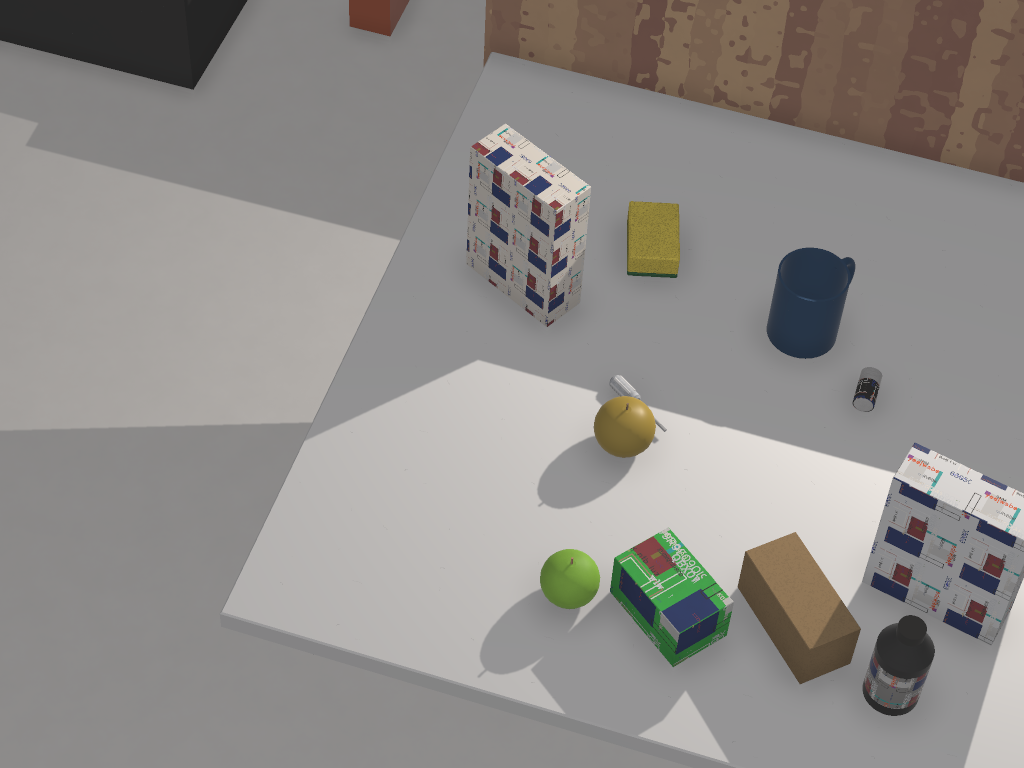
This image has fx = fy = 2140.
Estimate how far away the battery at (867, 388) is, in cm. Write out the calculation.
True size ~ 5.4 cm
Opposite edges: (861, 410), (873, 368)
Size in pixels = sqrt((873 - 861)**2 + (410 - 368)**2) = 44 px
Depth = focal length * true size / size in pixels = 2140 * 5.4 / 44 = 262.6 cm
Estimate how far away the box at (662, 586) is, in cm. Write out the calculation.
True size ~ 13.6 cm
Opposite edges: (631, 548), (711, 644)
Size in pixels = sqrt((711 - 631)**2 + (644 - 548)**2) = 125 px
Depth = focal length * true size / size in pixels = 2140 * 13.6 / 125 = 232.8 cm
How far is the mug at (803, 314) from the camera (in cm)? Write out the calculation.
True size ~ 13.4 cm
Opposite edges: (792, 356), (822, 249)
Size in pixels = sqrt((822 - 792)**2 + (356 - 249)**2) = 111 px
Depth = focal length * true size / size in pixels = 2140 * 13.4 / 111 = 258.3 cm
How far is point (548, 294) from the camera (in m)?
2.573
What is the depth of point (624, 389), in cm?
254.0
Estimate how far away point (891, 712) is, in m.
2.289
